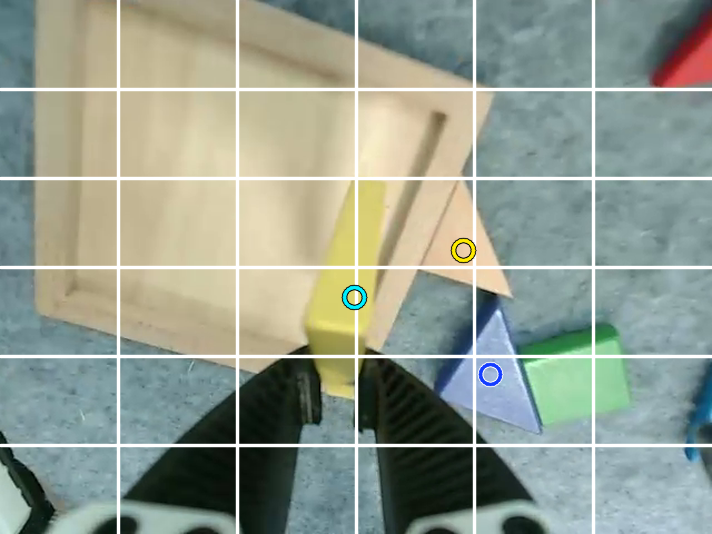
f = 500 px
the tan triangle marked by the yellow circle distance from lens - 16 centimeters
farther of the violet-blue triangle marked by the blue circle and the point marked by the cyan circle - The violet-blue triangle marked by the blue circle
